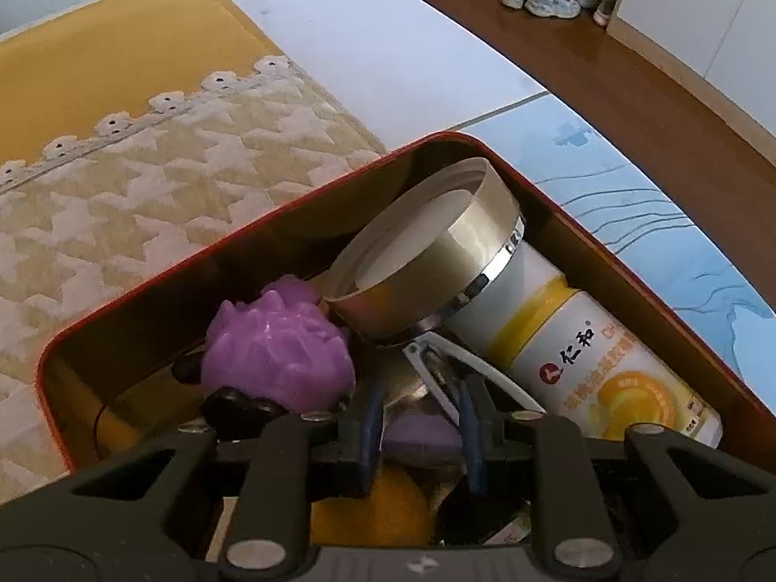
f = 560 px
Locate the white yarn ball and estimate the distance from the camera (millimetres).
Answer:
Not in view.
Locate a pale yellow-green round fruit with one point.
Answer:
Not in the image.
